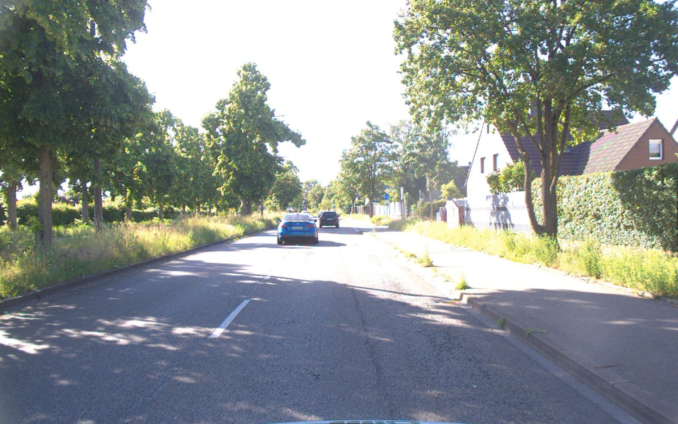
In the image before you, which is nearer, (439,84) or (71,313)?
(71,313)

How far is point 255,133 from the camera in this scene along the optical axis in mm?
55307

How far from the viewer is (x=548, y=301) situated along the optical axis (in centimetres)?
863

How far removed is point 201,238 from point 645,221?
16.4m

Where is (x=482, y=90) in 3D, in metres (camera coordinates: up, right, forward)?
(3.21, 3.94, 16.24)

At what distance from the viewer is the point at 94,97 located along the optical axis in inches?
544

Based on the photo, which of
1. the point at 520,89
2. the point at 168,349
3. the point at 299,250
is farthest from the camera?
the point at 299,250

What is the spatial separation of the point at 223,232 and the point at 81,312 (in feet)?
69.8

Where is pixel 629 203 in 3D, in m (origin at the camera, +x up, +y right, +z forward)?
(0.13, 8.23, 16.50)

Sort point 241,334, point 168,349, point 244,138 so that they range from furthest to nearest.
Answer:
point 244,138, point 241,334, point 168,349

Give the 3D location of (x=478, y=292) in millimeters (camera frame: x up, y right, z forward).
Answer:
(-1408, 2350, 10018)

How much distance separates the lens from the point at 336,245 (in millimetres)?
25178

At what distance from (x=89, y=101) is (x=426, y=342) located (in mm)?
10657

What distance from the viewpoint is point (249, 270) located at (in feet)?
48.9

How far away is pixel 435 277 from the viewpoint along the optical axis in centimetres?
1291

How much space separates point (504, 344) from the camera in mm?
6759

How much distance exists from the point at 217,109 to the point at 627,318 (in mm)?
43974

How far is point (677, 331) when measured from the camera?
6344 millimetres

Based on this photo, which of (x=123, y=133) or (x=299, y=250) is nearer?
(x=123, y=133)

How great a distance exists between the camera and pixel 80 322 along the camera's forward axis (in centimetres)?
804

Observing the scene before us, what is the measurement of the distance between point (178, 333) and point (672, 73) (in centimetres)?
1138

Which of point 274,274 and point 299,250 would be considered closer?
point 274,274

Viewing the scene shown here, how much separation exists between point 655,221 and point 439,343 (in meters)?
11.2
